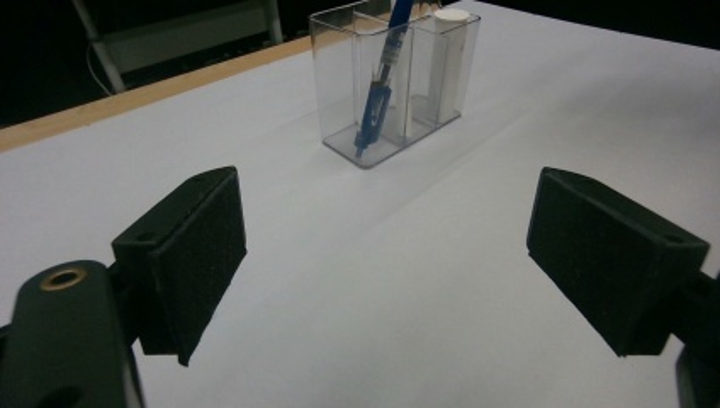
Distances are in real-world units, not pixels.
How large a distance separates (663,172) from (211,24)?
1778 millimetres

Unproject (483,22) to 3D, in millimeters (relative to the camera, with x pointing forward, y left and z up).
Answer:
(540, -181, 267)

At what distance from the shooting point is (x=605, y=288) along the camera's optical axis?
8.1cm

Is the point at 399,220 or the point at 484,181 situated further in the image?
the point at 484,181

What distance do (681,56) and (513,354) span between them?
0.462 meters

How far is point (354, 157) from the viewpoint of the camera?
292 millimetres

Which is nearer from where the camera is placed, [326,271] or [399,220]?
[326,271]

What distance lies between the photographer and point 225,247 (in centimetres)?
8.9

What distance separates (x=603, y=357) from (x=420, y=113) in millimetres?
203

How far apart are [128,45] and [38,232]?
1537 mm

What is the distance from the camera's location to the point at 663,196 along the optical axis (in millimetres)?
262

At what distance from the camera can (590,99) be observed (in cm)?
36.6

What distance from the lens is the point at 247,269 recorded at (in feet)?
0.730

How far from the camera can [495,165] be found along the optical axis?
0.291 metres

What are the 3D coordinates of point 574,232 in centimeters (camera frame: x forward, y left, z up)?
(8.9, -5.2, -0.7)

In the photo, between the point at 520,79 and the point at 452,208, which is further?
the point at 520,79

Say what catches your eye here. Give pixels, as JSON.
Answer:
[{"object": "clear organizer", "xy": [399, 80]}]

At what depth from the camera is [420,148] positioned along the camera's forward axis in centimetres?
31.2
